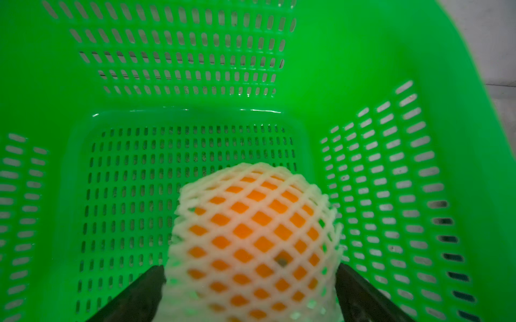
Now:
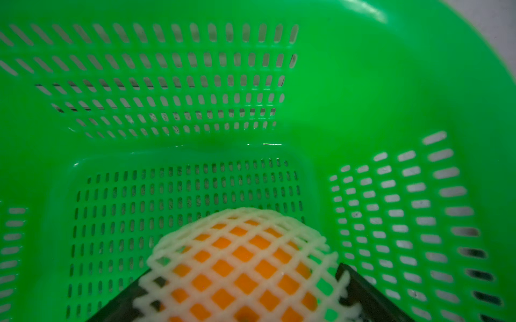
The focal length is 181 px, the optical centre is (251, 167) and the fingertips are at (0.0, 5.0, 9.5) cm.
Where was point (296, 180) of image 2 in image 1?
[291, 145]
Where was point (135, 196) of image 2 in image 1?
[147, 150]
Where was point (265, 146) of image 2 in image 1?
[265, 112]
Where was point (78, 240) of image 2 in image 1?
[93, 185]
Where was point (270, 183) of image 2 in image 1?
[269, 145]
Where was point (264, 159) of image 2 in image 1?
[263, 125]
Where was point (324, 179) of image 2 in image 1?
[316, 142]
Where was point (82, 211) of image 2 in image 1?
[97, 160]
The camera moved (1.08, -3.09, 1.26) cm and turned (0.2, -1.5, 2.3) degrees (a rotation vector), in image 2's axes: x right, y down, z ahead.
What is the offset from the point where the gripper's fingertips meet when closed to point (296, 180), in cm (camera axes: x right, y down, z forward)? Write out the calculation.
Match in image 1: (291, 145)
Lens distortion: small
With the camera's turn undone = (291, 145) rotated by (-0.2, 1.5, -2.3) degrees = (295, 144)
Parallax in y = 144 − 180 = -36 px
Pixels from centre = 144 − 167 = -23 px
Depth = (focal length × move down − pixels from centre × move ahead) / parallax = (181 × (-3.09) − (-23) × 1.26) / (-36) = (-559.29 − (-28.98)) / (-36) = -530.31 / (-36) = 14.7 cm
Right of the camera = (x − centre x) × depth / focal length = (296 − 251) × 14.7 / 181 = 3.7 cm
Down from the camera = (y − centre y) × depth / focal length = (180 − 167) × 14.7 / 181 = 1.1 cm
Offset = (right, down, depth) − fingertips = (3.7, 1.1, 14.7) − (0.0, 5.0, 9.5) = (3.7, -3.9, 5.2) cm
Between the fingers? no
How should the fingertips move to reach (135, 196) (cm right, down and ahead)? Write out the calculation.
Match in image 1: (147, 150)
Lens distortion: small
With the camera's turn undone = (147, 150) rotated by (-0.2, 1.5, -2.3) degrees = (153, 155)
Parallax in y = 155 − 196 = -41 px
Pixels from centre = 155 − 167 = -12 px
Depth = (focal length × move down − pixels from centre × move ahead) / parallax = (181 × (-3.09) − (-12) × 1.26) / (-41) = (-559.29 − (-15.12)) / (-41) = -544.17 / (-41) = 13.3 cm
Right of the camera = (x − centre x) × depth / focal length = (135 − 251) × 13.3 / 181 = -8.5 cm
Down from the camera = (y − centre y) × depth / focal length = (196 − 167) × 13.3 / 181 = 2.1 cm
Offset = (right, down, depth) − fingertips = (-8.5, 2.1, 13.3) − (0.0, 5.0, 9.5) = (-8.5, -2.9, 3.8) cm
Between the fingers? no
